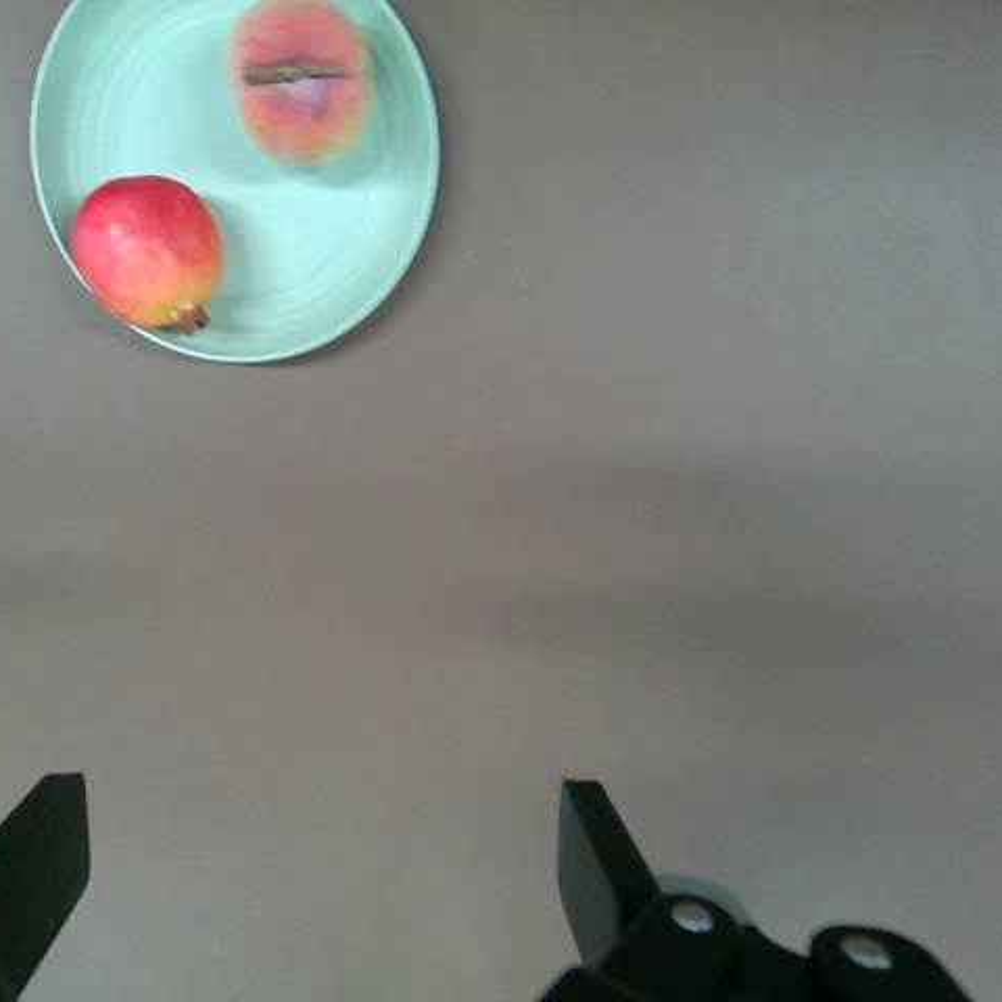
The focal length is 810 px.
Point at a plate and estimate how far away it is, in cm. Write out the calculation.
Position in the image: (134, 99)
Opposite edges: (34, 181), (437, 181)
Apparent size = 437 - 34 = 403 px
Physical size: about 22.9 cm
Depth = focal length * physical size / apparent size = 810 * 22.9 / 403 = 46.0 cm
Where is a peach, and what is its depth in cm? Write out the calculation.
Position in the image: (301, 78)
Opposite edges: (232, 82), (370, 82)
Apparent size = 370 - 232 = 138 px
Physical size: about 6.9 cm
Depth = focal length * physical size / apparent size = 810 * 6.9 / 138 = 40.5 cm
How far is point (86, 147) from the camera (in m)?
0.465
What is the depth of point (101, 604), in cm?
54.4
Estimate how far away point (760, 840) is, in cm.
55.9
